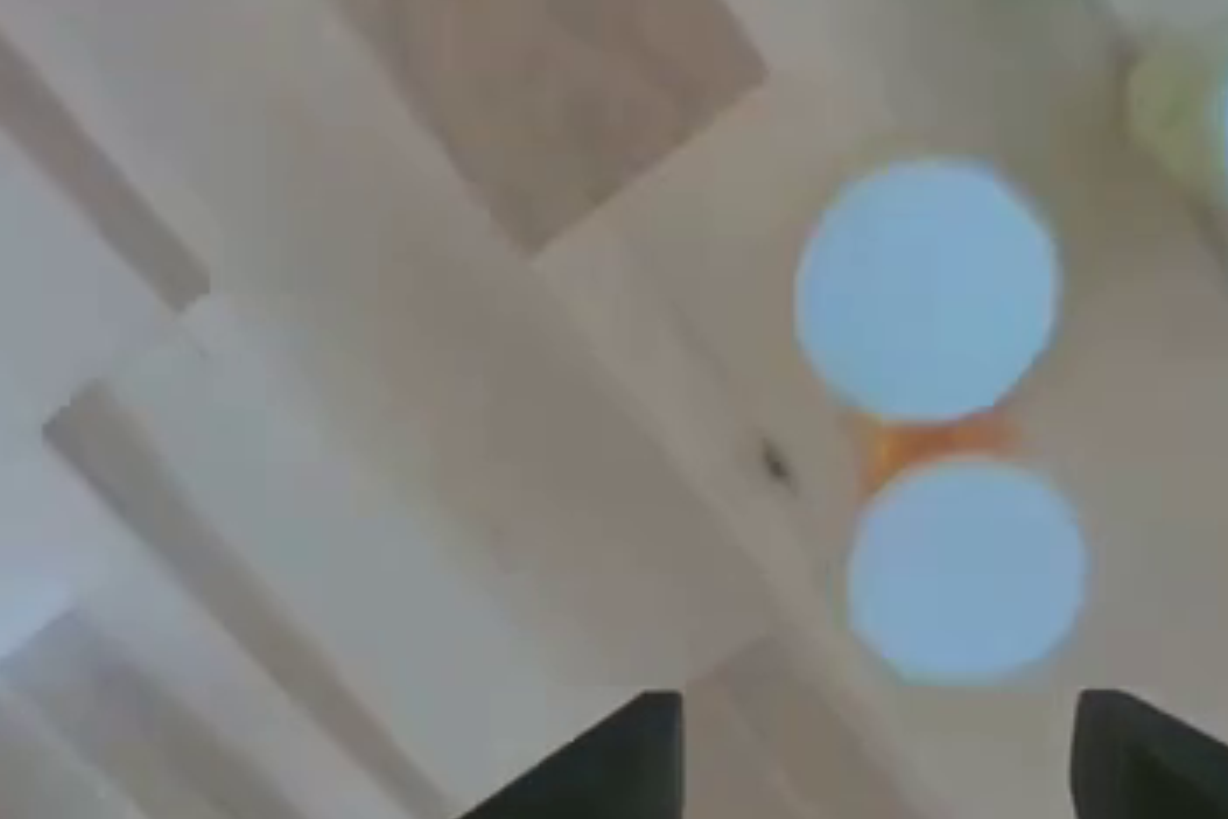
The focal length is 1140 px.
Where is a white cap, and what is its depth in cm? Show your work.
Pixel: (928, 264)
Endpoints: (928, 159), (928, 421)
Apparent span = 421 - 159 = 262 px
Real span ≈ 2.6 cm
Distance = focal length × real span / apparent span = 1140 × 2.6 / 262 = 11.3 cm
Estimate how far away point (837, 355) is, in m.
0.12
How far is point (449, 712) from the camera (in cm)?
20.7
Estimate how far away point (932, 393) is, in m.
0.12
